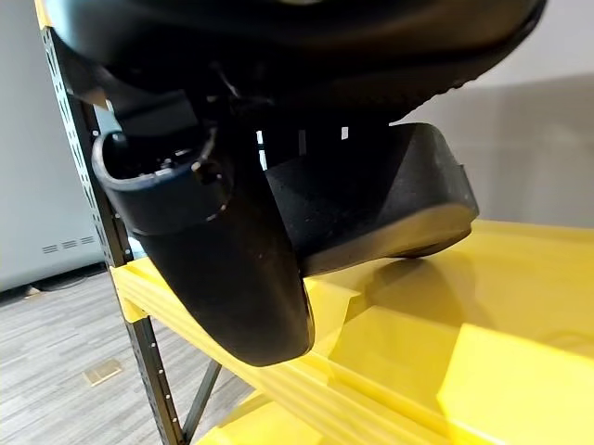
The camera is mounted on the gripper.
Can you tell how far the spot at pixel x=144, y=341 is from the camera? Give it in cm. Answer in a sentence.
I'd say 56.9cm.
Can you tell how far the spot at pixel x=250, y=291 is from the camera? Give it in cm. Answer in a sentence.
I'd say 7.1cm.
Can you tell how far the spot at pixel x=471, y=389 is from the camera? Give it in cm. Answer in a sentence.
I'd say 11.8cm.
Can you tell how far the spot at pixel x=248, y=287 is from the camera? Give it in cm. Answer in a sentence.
I'd say 7.0cm.
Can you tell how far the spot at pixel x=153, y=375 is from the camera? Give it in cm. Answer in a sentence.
I'd say 59.5cm.
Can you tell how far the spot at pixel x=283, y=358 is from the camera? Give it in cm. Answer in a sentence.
I'd say 9.0cm.
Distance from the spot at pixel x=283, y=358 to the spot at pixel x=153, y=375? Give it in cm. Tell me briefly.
Roughly 64.6cm in a straight line.
